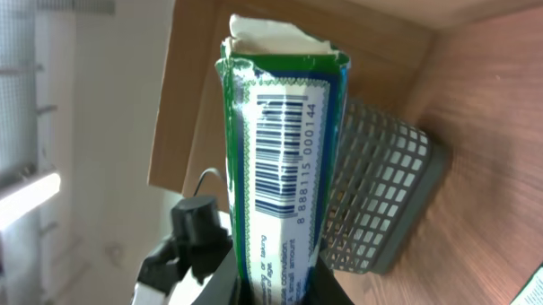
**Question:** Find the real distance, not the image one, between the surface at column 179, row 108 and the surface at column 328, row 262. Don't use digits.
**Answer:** seventy-two centimetres

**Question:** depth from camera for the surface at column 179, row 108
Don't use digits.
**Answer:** one hundred three centimetres

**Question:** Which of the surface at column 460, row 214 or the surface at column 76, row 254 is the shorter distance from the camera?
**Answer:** the surface at column 460, row 214

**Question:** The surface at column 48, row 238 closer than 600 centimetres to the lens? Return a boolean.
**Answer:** true

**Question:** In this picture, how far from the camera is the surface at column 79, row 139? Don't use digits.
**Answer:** two hundred eighty centimetres

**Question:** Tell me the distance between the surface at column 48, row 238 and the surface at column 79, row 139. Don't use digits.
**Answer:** one hundred twenty-three centimetres

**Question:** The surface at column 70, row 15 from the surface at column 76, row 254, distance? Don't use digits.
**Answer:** two hundred fifty-five centimetres

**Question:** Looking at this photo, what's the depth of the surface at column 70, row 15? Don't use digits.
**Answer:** two hundred twenty-nine centimetres

